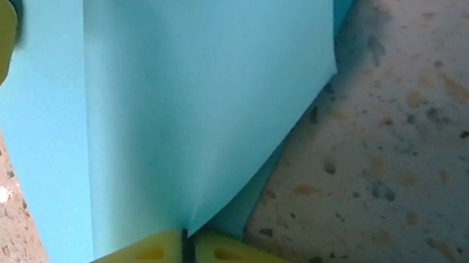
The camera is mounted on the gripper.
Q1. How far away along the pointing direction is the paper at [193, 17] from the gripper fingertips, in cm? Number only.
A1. 0.7

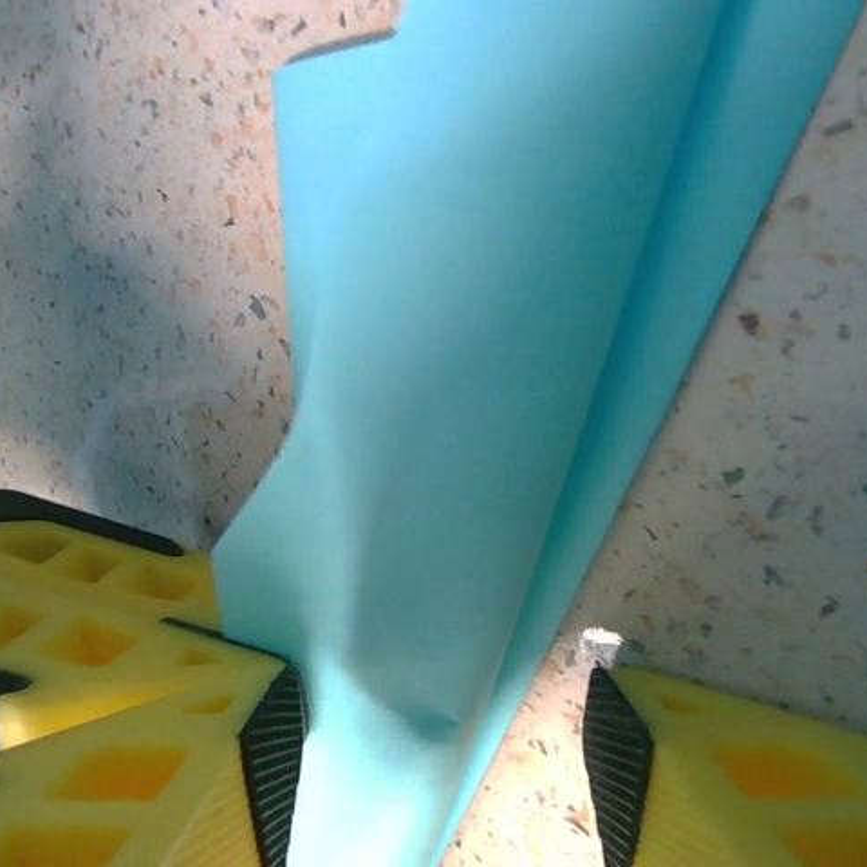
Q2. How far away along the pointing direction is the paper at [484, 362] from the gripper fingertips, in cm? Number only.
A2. 0.7

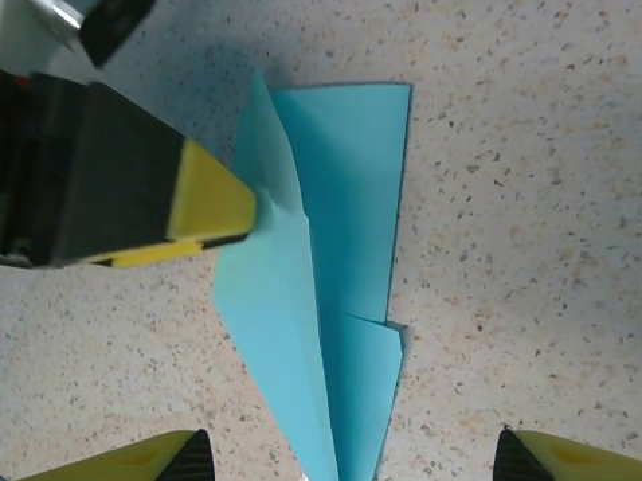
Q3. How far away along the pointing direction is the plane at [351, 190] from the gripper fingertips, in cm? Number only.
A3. 15.2

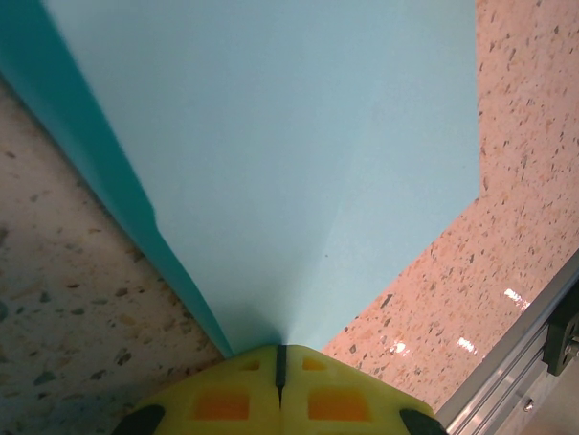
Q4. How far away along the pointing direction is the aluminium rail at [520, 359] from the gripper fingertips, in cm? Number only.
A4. 10.6

